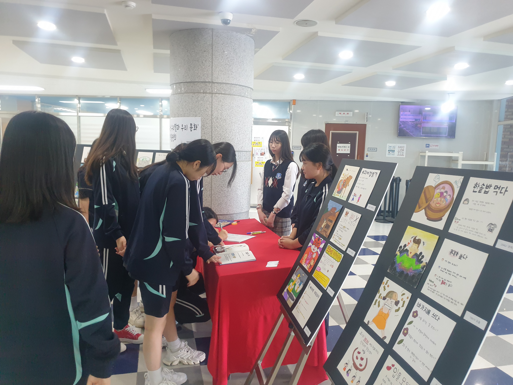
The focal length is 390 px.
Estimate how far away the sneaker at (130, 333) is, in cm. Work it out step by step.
Opposite edges: (114, 332), (143, 334)
True span parallel to the image plane ≈ 21.9 cm
Span in the image = √((143 - 114)² + (334 - 332)²) = 29 px
Distance = focal length · true span / span in the image = 390 · 21.9 / 29 = 294.5 cm
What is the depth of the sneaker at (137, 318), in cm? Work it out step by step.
Opposite edges: (139, 306), (139, 327)
True span parallel to the image plane ≈ 17.7 cm
Span in the image = 327 - 306 = 21 px
Distance = focal length · true span / span in the image = 390 · 17.7 / 21 = 328.7 cm
